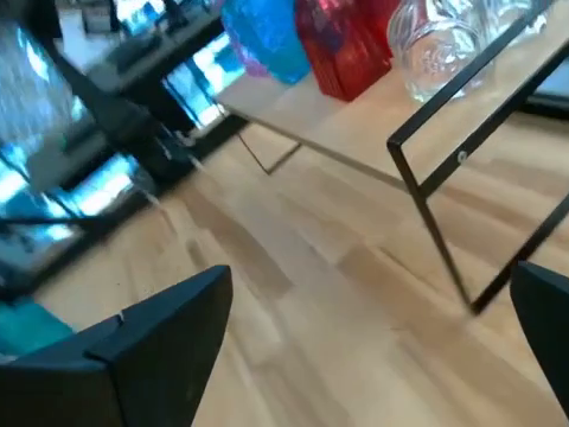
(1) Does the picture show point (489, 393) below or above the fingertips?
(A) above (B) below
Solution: B
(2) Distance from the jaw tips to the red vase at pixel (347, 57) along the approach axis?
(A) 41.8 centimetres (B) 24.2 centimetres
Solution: B
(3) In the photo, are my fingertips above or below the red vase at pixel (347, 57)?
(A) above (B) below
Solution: B
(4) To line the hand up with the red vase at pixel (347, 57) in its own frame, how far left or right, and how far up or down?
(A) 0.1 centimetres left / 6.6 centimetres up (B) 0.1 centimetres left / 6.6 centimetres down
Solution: A
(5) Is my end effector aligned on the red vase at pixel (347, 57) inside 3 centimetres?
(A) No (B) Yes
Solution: A
